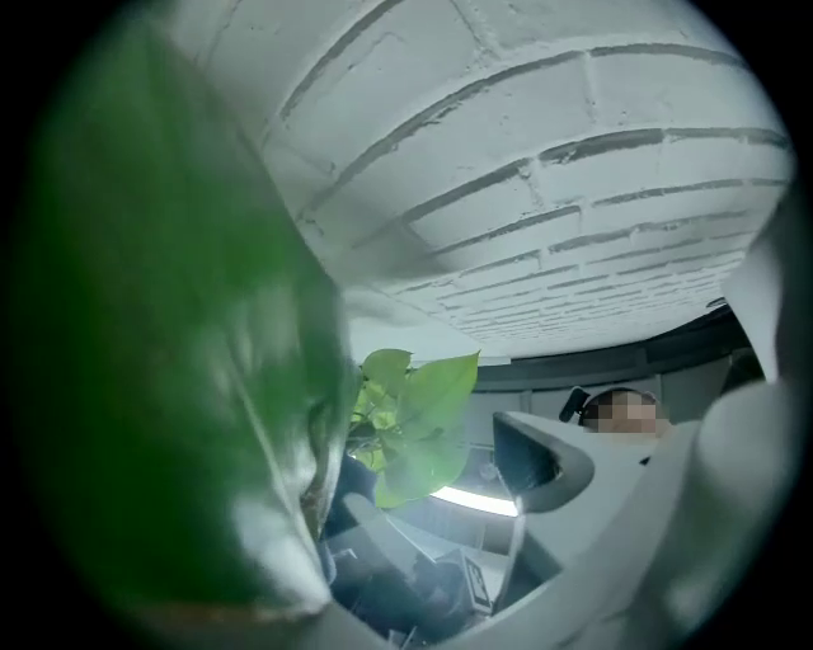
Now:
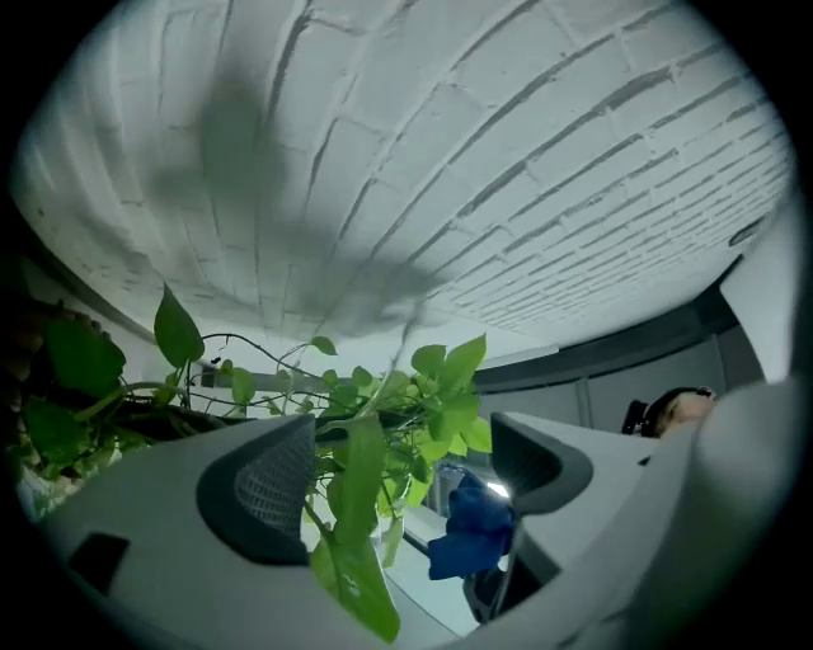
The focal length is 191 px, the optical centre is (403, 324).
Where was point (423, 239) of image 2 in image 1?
[456, 177]
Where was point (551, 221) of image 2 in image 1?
[623, 231]
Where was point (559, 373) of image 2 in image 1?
[503, 382]
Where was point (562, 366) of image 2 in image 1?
[507, 376]
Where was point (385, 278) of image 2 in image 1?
[352, 242]
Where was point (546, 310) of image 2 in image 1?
[528, 328]
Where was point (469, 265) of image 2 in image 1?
[493, 256]
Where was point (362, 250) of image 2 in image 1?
[321, 167]
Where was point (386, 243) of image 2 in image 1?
[379, 160]
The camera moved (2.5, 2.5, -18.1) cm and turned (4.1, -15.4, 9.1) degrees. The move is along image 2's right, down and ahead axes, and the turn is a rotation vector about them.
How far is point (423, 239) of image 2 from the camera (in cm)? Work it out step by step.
In image 1: (456, 177)
Lens distortion: too large to triangulate
Estimated depth ≈ 30.5 cm
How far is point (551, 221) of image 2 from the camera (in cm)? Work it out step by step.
In image 1: (623, 231)
Lens distortion: too large to triangulate
Estimated depth ≈ 25.8 cm
